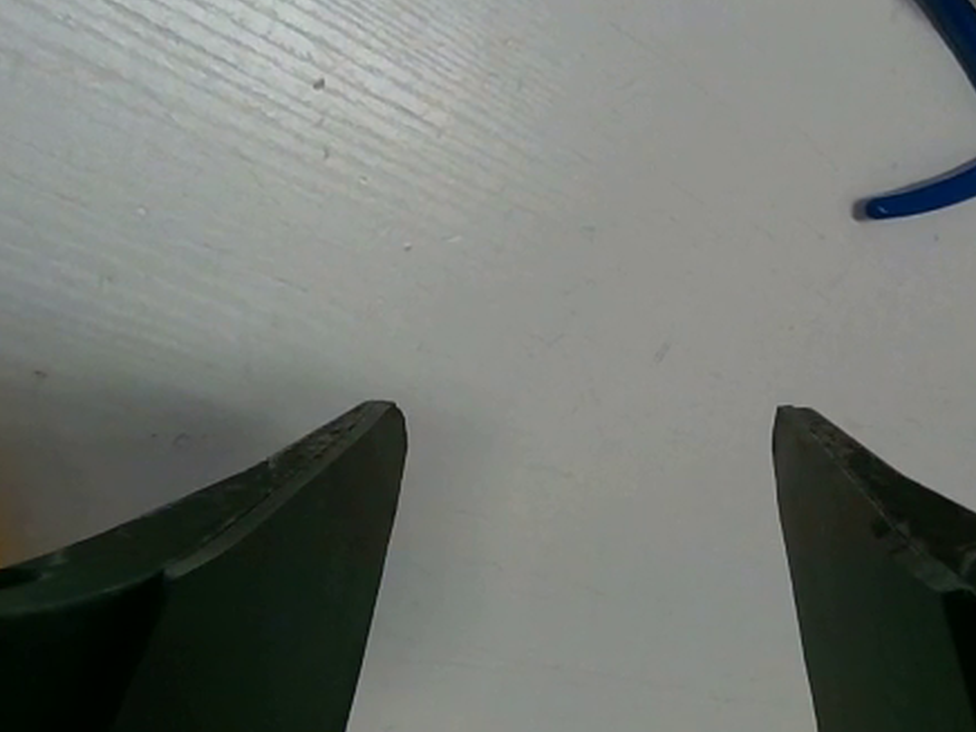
Q1. sideways move needed to align with the blue pliers near x=943, y=3, in centimeters? Roughly is fine. Tell me briefly.
A1. Approximately 12 cm right.

Q2. How far must the jaws travel forward to reach the level of the blue pliers near x=943, y=3, in centimeters? Roughly is fine. Tell me briefly.
A2. The blue pliers near x=943, y=3 is 21 cm ahead.

